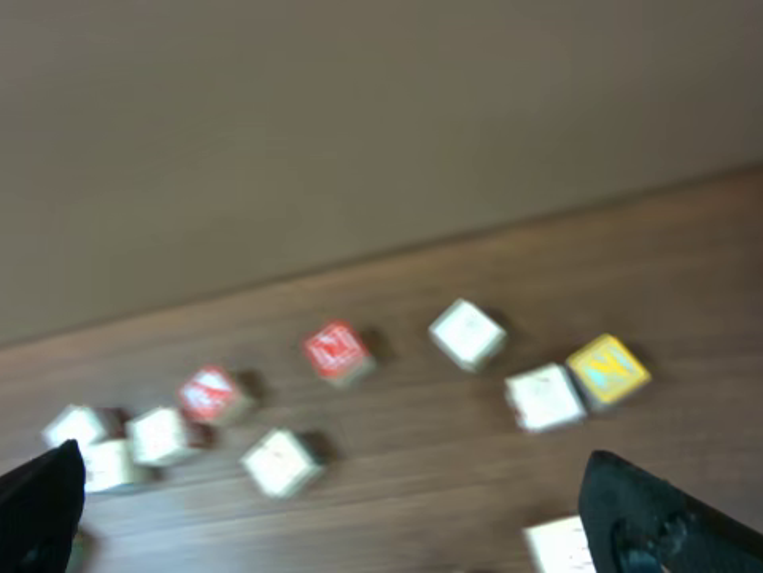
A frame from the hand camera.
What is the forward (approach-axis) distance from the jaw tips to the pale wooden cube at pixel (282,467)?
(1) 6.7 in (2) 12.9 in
1
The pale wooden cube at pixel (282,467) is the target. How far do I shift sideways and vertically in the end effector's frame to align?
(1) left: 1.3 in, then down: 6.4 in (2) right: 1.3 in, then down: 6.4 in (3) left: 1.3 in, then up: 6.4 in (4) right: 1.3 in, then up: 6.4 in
1
